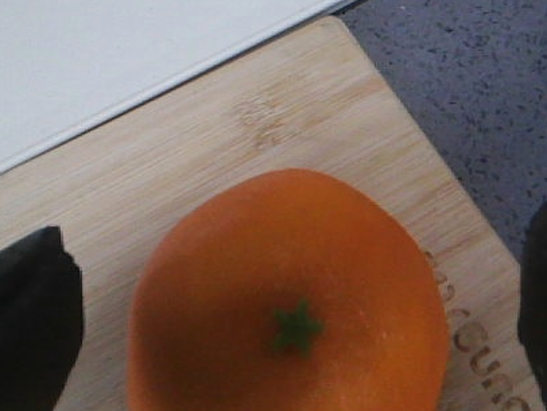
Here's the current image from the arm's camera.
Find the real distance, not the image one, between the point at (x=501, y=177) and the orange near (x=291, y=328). 0.115 metres
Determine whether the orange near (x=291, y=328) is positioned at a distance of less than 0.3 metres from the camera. Yes
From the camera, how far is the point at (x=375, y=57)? 0.235 metres
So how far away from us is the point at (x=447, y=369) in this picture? 0.187 metres
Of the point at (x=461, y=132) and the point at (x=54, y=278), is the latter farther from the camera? No
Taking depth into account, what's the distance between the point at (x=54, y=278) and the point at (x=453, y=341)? 0.127 metres
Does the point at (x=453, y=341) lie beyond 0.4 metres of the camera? No
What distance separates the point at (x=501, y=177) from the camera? 0.218 metres
